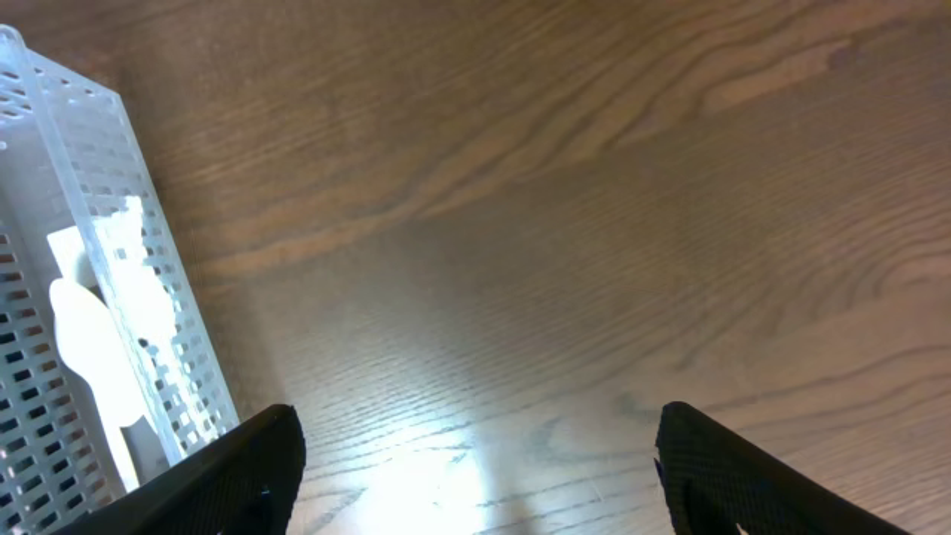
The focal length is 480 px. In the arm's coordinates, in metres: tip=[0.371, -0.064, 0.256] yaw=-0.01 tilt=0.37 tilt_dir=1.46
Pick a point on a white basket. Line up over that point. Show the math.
White basket: at (75, 176)
Going straight down, the gripper lands at: (458, 291)
Offset right in the picture ≈ -0.213 m
Offset up in the picture ≈ 0.073 m
Picture right, in the arm's axes = (cos(yaw), sin(yaw)) = (cos(-0.01), sin(-0.01)) = (1.000, -0.010)
Picture up, in the arm's axes = (-sin(yaw), cos(yaw)) = (0.010, 1.000)
Move = offset right · picture right + offset up · picture up = -0.213 · (1.000, -0.010) + 0.073 · (0.010, 1.000) = (-0.212, 0.075) m
Goal = tip + move = (0.371, -0.064) + (-0.212, 0.075) = (0.159, 0.011) m
Distance to move = √((-0.212)² + 0.075²) = 0.225 m
Lined up before moving (within 0.02 m)? 0.225 ≥ 0.02, so no
